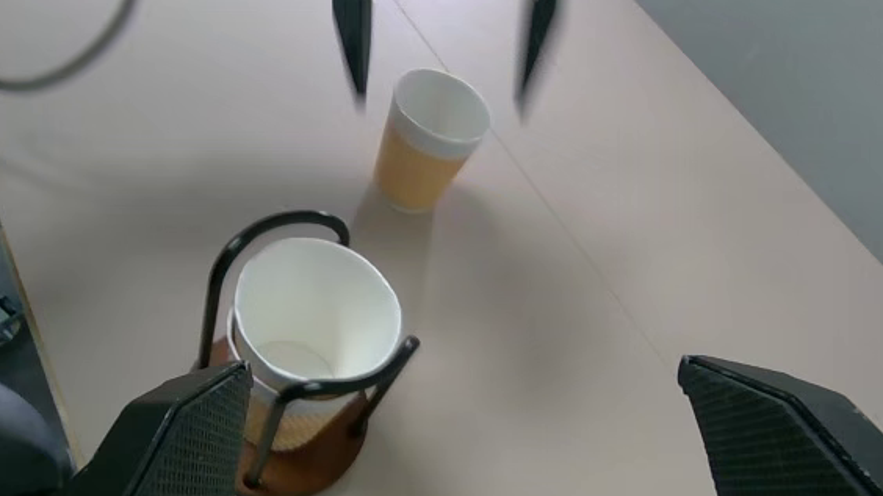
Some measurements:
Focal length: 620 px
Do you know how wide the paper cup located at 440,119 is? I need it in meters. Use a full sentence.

The width across the paper cup located at 440,119 works out to 0.061 m.

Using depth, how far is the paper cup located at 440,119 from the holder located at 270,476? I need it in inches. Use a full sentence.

The direct distance between the paper cup located at 440,119 and the holder located at 270,476 works out to 11.1 in.

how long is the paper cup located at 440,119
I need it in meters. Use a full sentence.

The estimate for the length of the paper cup located at 440,119 is 0.098 m.

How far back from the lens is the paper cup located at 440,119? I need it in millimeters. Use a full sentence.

The range from the camera to the paper cup located at 440,119 is 462 mm.

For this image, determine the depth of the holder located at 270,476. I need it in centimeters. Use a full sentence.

Measured from the camera, the holder located at 270,476 is 33.1 cm away.

